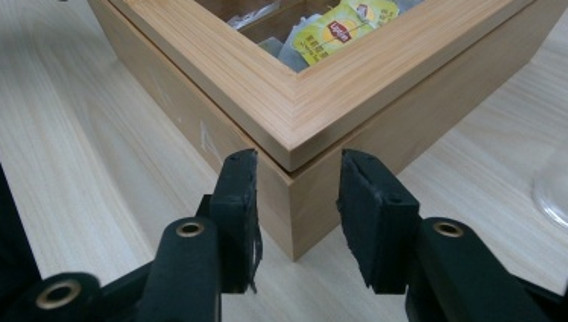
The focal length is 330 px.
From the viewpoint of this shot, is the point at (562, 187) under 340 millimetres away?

yes

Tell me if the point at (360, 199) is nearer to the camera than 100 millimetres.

yes

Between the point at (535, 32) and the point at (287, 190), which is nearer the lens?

point at (287, 190)

